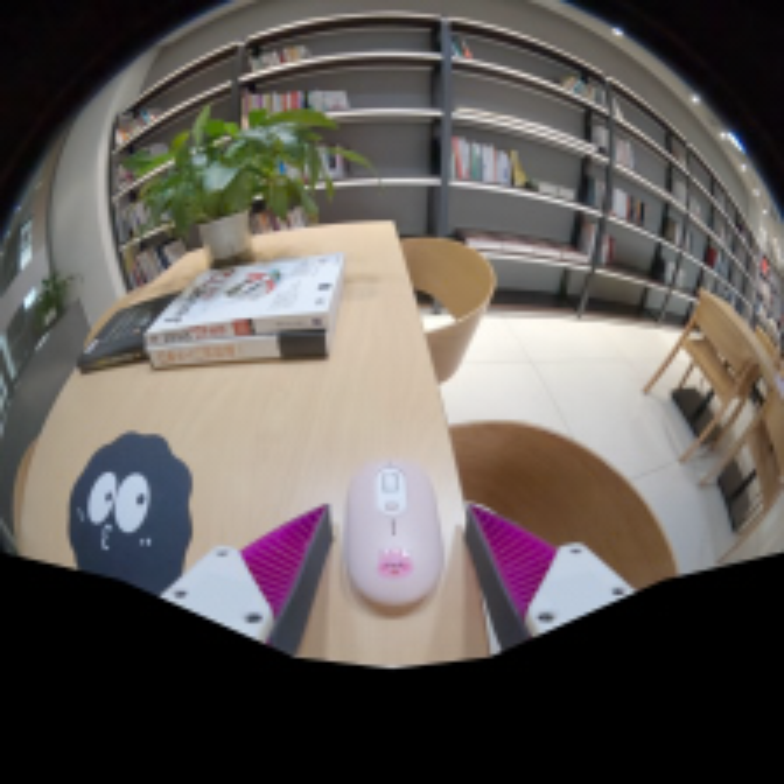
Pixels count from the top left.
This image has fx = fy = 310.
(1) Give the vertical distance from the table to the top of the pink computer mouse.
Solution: 3.7 cm
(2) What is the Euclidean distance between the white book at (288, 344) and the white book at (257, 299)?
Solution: 8.4 cm
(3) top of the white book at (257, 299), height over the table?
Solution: 5.3 cm
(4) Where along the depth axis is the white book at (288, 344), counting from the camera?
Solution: 32.2 cm
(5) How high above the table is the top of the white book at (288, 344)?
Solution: 3.0 cm
